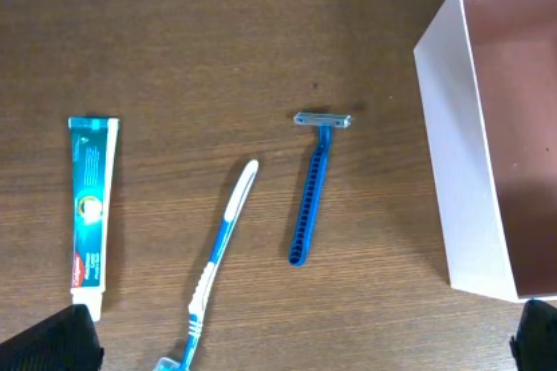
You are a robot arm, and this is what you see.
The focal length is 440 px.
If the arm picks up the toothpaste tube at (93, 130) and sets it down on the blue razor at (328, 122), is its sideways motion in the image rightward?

Yes.

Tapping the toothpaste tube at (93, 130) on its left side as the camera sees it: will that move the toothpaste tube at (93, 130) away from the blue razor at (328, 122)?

No.

